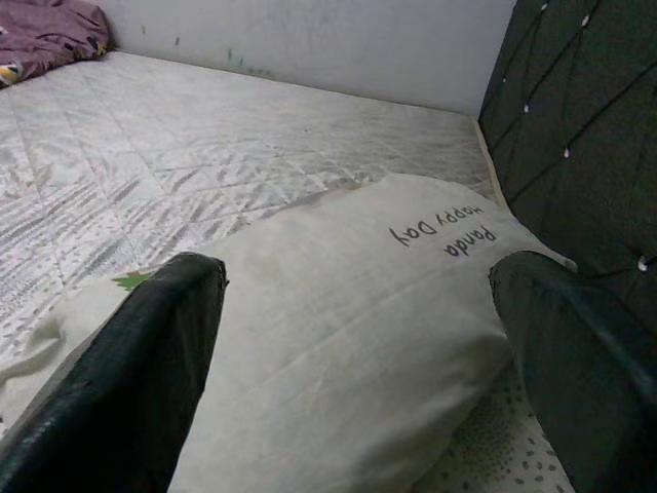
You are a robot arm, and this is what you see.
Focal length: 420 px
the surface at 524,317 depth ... 9.0 centimetres
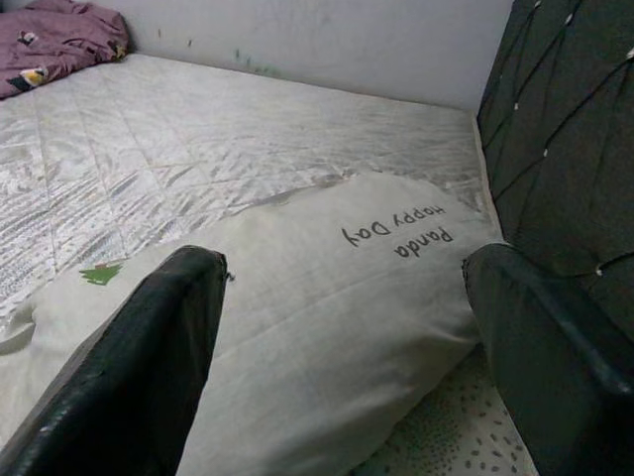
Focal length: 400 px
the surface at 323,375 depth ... 33.9 centimetres
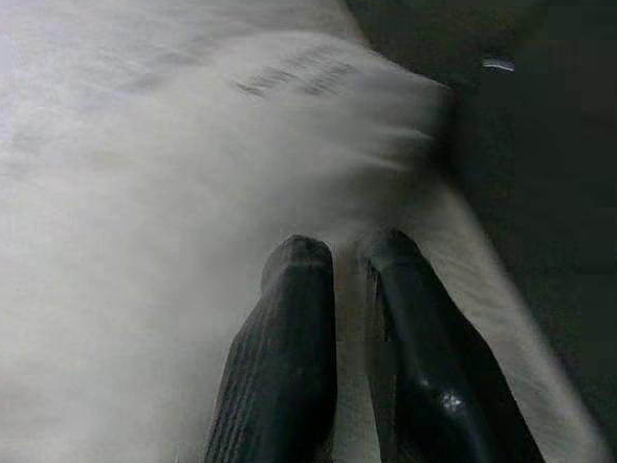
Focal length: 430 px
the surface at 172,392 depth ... 23.2 centimetres
